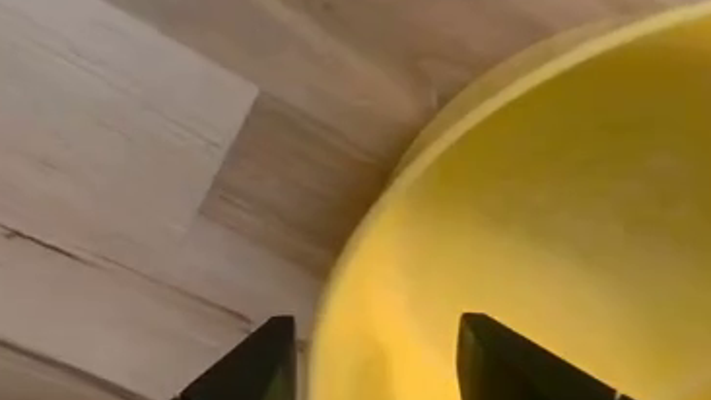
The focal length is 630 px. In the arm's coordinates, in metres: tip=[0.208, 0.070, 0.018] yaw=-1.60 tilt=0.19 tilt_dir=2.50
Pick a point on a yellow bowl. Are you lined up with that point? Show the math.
Yellow bowl: pixel (659, 195)
Going straight down, the gripper lands at: (388, 251)
Gap right in the picture ≈ 0.056 m
Gap up in the picture ≈ 0.013 m
Picture right, in the arm's axes = (cos(yaw), sin(yaw)) = (cos(-1.60), sin(-1.60)) = (-0.029, -1.000)
Picture up, in the arm's axes = (-sin(yaw), cos(yaw)) = (1.000, -0.029)
Move = gap right × picture right + gap up × picture up = 0.056 × (-0.029, -1.000) + 0.013 × (1.000, -0.029) = (0.011, -0.056) m
Target = tip + move = (0.208, 0.070) + (0.011, -0.056) = (0.219, 0.014) m
Length of the move = √(0.011² + (-0.056)²) = 0.057 m
Lined up (within 0.02 m)? 0.057 ≥ 0.02, so no
